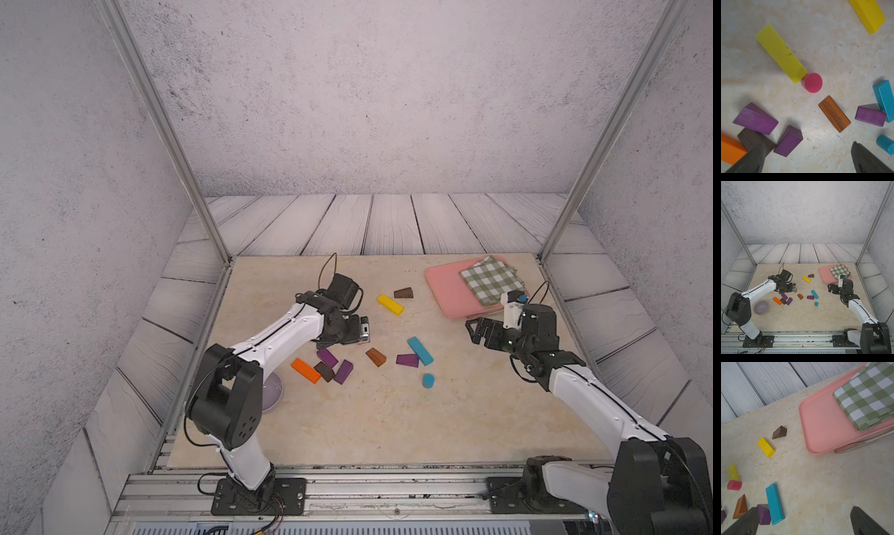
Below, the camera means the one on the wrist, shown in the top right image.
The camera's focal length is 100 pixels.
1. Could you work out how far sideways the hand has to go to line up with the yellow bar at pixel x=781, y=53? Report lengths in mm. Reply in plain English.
To line the gripper up with the yellow bar at pixel x=781, y=53, it needs to move 37 millimeters to the left.
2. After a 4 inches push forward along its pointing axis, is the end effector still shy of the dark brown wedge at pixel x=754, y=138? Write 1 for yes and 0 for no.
0
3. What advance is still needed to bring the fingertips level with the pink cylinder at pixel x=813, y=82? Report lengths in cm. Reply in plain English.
The gripper's remaining advance to be level with the pink cylinder at pixel x=813, y=82 is 7.8 centimeters.
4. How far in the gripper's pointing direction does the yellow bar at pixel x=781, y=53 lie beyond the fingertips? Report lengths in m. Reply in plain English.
Measured along the approach axis, the fingertips are short of the yellow bar at pixel x=781, y=53 by 0.092 meters.
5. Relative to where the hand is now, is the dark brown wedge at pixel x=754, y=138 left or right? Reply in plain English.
The side of the gripper that the dark brown wedge at pixel x=754, y=138 is on is the left.
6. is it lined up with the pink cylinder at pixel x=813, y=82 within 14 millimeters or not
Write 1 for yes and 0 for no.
0
